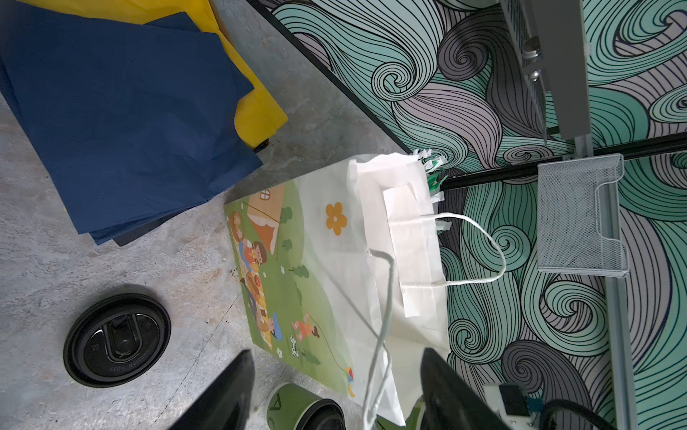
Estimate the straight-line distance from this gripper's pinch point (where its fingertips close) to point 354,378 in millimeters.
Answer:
137

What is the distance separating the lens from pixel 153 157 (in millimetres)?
253

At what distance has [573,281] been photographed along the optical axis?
0.62m

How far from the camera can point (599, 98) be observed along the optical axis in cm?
51.1

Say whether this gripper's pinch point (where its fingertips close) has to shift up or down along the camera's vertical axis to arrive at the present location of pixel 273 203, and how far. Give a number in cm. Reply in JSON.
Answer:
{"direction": "up", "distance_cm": 6.9}

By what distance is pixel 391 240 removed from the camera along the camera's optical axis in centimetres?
30.0

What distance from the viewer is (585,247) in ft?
1.86

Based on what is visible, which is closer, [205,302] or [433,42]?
[205,302]

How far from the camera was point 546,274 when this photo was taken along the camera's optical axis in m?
0.66

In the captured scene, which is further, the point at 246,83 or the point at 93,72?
the point at 246,83

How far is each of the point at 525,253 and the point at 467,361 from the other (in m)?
0.35

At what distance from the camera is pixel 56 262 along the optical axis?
0.823 feet

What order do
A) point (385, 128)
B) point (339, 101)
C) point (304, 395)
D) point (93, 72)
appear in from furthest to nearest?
point (385, 128), point (339, 101), point (304, 395), point (93, 72)

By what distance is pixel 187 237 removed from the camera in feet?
1.09

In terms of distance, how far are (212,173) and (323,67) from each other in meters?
0.38

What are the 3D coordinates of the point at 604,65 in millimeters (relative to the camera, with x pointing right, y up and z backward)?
(499, 273, -452)

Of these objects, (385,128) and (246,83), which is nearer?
(246,83)

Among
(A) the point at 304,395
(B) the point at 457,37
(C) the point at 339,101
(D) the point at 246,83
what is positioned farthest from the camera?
(C) the point at 339,101

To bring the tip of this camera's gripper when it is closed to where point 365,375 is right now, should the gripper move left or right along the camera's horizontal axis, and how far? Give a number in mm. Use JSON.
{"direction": "right", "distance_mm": 23}

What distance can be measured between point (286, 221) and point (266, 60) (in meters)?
0.34

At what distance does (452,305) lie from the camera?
81.3 centimetres

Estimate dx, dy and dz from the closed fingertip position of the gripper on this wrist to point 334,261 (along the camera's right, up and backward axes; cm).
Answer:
(-0.2, 1.9, -11.1)

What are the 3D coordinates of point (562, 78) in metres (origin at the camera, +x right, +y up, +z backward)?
(0.299, 0.178, -0.321)

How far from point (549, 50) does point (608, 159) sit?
490 millimetres

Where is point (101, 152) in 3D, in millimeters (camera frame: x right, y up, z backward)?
(-217, 59, -220)

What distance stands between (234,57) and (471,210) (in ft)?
2.71

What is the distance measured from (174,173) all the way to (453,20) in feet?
1.69
